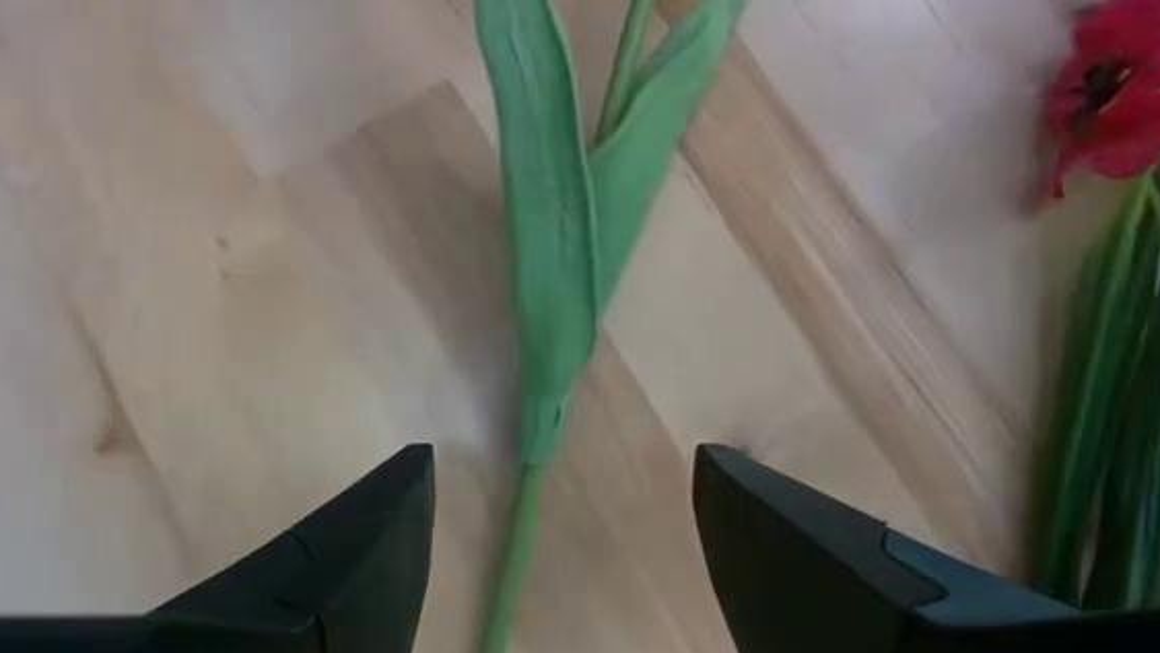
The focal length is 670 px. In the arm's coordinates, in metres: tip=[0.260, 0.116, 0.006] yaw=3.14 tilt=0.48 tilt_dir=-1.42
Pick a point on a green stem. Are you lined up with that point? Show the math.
Green stem: at (518, 548)
Going straight down, the gripper lands at: (581, 473)
Gap right in the image ≈ -0.011 m
Gap up in the image ≈ -0.013 m
Image right, in the arm's axes = (cos(yaw), sin(yaw)) = (cos(3.14), sin(3.14)) = (-1.000, 0.002)
Image up, in the arm's axes = (-sin(yaw), cos(yaw)) = (-0.002, -1.000)
Move = gap right * image right + gap up * image up = -0.011 * (-1.000, 0.002) + (-0.013) * (-0.002, -1.000) = (0.011, 0.013) m
Target = tip + move = (0.260, 0.116) + (0.011, 0.013) = (0.271, 0.129) m
Length of the move = sqrt(0.011^2 + 0.013^2) = 0.017 m
Lined up (within 0.02 m)? 0.017 < 0.02, so yes
